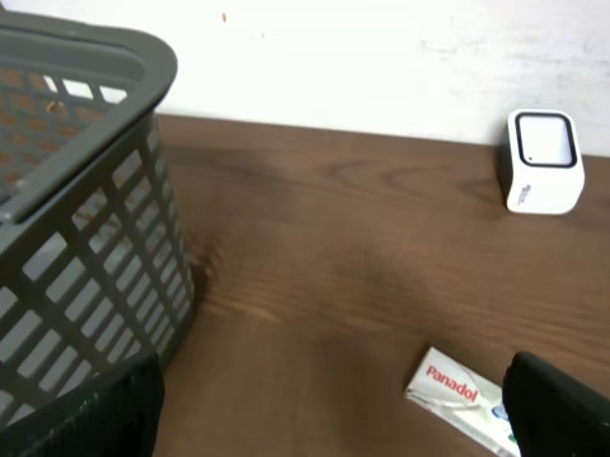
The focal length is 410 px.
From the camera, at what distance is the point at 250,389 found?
39.9 centimetres

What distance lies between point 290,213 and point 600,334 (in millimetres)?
378

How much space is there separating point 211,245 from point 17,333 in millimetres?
300

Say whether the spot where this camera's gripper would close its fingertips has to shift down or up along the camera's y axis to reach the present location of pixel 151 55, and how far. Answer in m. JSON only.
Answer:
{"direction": "up", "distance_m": 0.143}

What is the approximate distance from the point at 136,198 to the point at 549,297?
43.0cm

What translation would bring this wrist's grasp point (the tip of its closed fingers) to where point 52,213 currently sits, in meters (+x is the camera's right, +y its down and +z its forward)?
(-0.125, -0.041, 0.108)

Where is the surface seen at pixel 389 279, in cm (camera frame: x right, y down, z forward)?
(9.8, 5.9, 47.0)

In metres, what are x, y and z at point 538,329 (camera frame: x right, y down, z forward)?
(0.247, 0.107, 0.420)

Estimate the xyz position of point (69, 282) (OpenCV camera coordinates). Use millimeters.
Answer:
(-134, 31, 243)

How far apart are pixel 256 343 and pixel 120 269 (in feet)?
0.610

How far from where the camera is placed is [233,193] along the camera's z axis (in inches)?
22.52

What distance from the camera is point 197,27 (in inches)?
23.17

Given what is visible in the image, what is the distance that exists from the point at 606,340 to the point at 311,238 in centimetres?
34.0

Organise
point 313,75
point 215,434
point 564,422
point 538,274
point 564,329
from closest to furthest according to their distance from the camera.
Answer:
point 564,422 < point 215,434 < point 564,329 < point 538,274 < point 313,75

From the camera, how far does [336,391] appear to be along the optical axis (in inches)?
15.46

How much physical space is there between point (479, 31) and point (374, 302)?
0.359 metres

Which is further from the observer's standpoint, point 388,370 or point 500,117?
point 500,117

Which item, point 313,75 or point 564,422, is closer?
point 564,422

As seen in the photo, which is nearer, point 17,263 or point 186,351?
point 17,263

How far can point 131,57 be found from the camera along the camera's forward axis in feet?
0.889

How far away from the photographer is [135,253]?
0.980 ft

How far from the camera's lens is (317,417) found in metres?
0.378

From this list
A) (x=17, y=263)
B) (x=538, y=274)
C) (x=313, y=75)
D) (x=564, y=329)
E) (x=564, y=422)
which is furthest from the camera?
(x=313, y=75)

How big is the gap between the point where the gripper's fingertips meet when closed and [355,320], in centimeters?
35.3

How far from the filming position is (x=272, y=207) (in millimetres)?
552

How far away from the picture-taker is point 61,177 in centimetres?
19.7

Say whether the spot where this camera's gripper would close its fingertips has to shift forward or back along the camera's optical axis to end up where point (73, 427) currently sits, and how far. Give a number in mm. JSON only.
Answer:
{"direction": "back", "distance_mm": 25}
